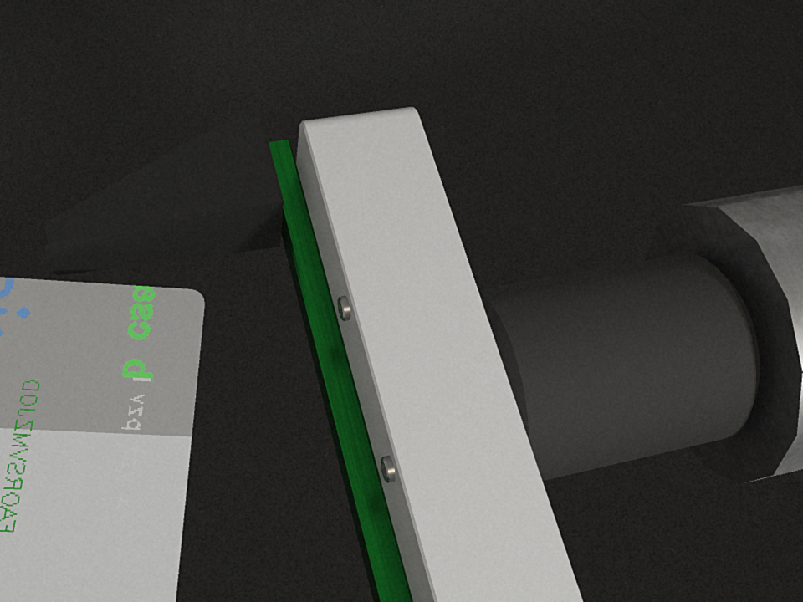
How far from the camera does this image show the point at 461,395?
0.624 feet

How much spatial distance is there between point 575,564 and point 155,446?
39.52 inches

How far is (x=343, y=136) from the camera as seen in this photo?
21.4 cm

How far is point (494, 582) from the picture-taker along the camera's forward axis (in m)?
0.175

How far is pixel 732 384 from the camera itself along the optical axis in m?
0.207

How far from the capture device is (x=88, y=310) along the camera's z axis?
0.210 m

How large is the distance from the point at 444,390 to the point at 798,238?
8.1 centimetres

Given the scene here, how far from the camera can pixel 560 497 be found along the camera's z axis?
46.24 inches

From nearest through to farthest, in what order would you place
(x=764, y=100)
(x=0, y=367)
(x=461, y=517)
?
(x=461, y=517), (x=0, y=367), (x=764, y=100)

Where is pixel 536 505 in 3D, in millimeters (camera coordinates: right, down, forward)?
(24, 37, 182)

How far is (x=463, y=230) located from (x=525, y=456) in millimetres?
1182

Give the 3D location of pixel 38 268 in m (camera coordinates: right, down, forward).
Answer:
(-0.478, -0.042, 1.333)

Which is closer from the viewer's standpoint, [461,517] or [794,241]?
[461,517]

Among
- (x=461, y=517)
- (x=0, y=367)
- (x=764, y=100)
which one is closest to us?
(x=461, y=517)

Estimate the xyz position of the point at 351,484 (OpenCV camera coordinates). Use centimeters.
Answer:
(-1.0, 3.6, 19.8)

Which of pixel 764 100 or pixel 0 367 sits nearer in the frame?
pixel 0 367

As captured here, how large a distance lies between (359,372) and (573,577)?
57 millimetres

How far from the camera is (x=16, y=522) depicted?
0.189m

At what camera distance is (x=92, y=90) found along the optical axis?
148.5cm

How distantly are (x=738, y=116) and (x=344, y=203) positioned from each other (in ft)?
4.482

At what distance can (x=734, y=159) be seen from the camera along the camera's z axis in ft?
4.650

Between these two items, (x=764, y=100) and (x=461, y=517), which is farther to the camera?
(x=764, y=100)

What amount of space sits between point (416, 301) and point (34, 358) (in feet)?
0.256
